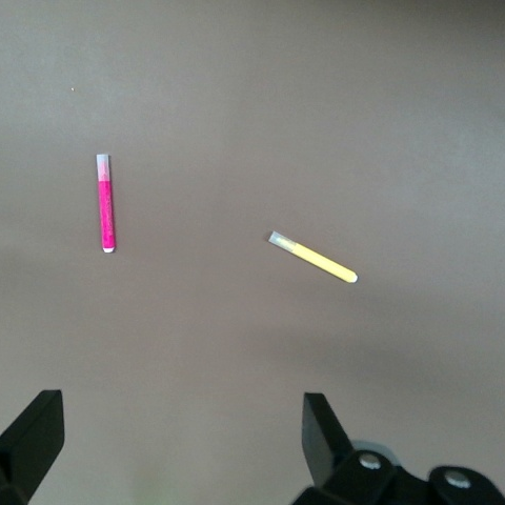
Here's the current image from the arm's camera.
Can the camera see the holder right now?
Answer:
No.
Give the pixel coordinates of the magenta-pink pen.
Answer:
104,204
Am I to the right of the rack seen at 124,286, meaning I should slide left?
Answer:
This photo doesn't show any rack.
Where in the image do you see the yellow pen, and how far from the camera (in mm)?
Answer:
314,259, 556mm
